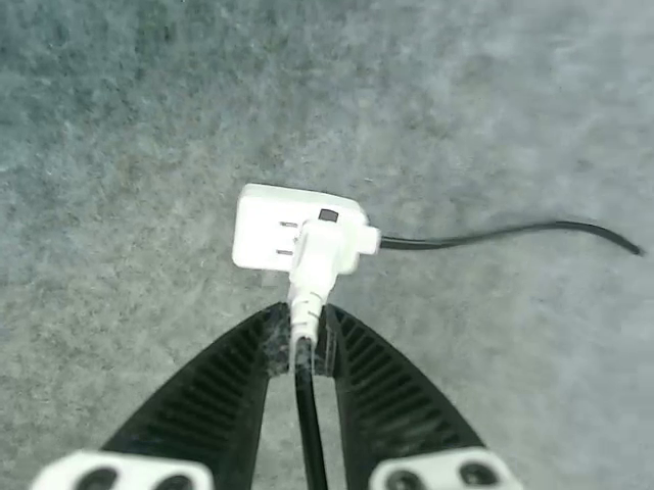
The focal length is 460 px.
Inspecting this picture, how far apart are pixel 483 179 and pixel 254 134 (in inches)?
3.80

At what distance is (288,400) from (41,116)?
0.165m

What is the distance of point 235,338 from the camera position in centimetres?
11.2

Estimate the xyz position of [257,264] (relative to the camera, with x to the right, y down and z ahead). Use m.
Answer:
(-0.032, 0.008, 0.180)

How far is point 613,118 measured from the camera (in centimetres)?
19.0

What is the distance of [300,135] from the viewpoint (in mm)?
179

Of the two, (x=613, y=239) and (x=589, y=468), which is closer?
(x=613, y=239)

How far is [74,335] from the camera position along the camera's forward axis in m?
0.206

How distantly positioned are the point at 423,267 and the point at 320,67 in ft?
0.321

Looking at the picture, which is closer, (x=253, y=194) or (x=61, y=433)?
(x=253, y=194)

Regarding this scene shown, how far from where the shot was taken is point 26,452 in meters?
0.231

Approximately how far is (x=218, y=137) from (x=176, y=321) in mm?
87

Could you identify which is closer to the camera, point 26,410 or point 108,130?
point 108,130

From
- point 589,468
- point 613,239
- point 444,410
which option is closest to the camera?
point 444,410

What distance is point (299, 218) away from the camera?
17.3cm

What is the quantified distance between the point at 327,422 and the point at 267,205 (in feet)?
0.440

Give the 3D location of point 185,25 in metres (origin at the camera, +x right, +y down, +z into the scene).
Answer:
(-0.052, -0.075, 0.158)

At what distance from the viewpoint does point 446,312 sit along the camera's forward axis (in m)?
0.225

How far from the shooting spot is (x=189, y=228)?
0.625 ft

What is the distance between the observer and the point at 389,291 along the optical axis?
0.215 meters

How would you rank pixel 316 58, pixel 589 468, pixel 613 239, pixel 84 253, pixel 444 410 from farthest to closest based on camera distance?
pixel 589 468 > pixel 613 239 > pixel 84 253 > pixel 316 58 > pixel 444 410

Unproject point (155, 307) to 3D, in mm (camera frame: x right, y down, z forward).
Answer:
(-81, 28, 205)

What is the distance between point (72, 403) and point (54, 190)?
108 mm
